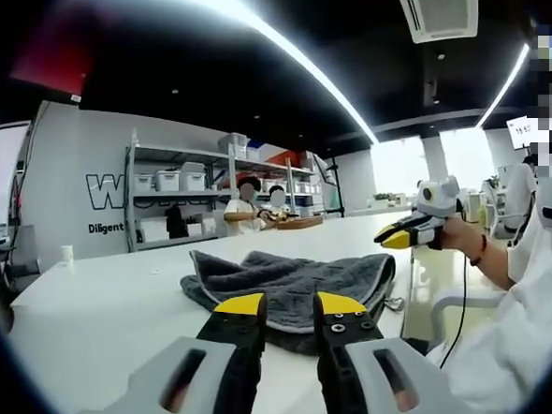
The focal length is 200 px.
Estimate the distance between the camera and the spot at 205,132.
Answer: 320 centimeters from the camera.
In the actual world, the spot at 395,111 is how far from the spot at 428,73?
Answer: Best guess: 153 centimeters.
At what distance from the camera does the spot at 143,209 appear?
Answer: Close to 231 centimeters.
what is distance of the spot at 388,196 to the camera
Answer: Roughly 332 centimeters from the viewpoint.
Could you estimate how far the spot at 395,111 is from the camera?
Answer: I'd estimate 358 centimeters.
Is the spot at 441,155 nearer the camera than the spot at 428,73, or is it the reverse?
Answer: The spot at 428,73.
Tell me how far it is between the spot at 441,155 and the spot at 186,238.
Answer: 624 centimeters or so.
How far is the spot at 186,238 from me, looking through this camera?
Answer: About 228 centimeters from the camera.
